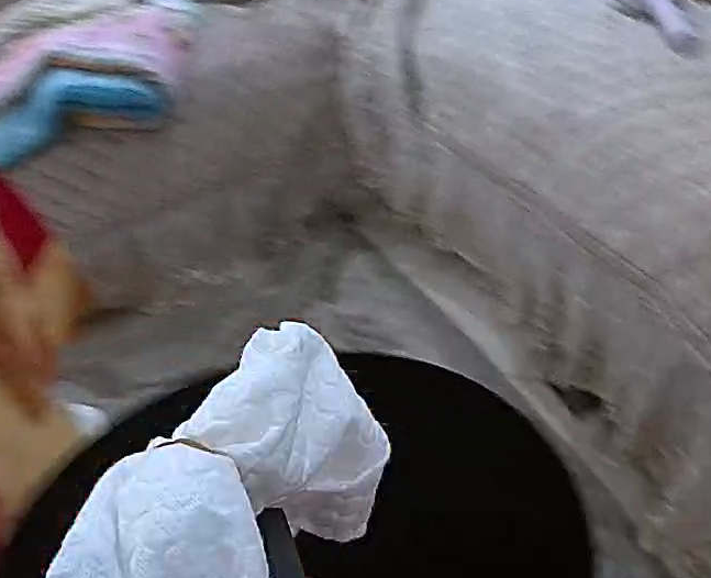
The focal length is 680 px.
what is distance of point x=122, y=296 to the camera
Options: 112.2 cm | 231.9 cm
112.2 cm

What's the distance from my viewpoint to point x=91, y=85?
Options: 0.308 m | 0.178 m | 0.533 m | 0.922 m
0.922 m

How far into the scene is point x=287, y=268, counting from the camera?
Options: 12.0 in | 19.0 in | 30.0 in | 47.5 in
47.5 in

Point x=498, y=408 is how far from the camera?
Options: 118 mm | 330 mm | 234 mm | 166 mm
234 mm

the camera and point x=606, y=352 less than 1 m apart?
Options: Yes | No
Yes

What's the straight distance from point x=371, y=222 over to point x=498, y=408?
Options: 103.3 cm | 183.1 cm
103.3 cm

